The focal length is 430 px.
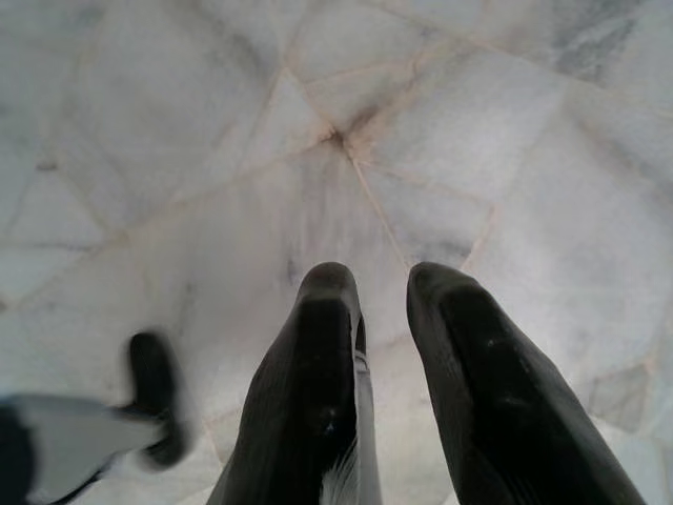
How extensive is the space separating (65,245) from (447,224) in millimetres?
605

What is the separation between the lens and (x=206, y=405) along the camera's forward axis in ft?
2.156

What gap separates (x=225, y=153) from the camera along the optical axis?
671mm

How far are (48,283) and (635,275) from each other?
916 mm

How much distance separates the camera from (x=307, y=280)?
0.081m

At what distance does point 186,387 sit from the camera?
0.661 m

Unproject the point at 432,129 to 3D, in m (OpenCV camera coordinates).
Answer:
(0.149, -0.183, 0.661)

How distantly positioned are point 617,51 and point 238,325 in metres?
0.728

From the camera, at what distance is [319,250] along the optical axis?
2.163 ft

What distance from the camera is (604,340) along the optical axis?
2.104 ft

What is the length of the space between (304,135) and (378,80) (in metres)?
0.145

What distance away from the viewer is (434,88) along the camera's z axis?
2.178 feet

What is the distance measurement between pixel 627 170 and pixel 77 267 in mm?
873

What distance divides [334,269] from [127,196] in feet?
2.236

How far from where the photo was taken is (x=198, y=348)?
0.660 meters

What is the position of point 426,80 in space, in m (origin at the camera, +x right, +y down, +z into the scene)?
(0.140, -0.262, 0.665)

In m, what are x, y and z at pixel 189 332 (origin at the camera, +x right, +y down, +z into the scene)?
(-0.230, 0.133, 0.661)

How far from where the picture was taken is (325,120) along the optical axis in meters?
0.667
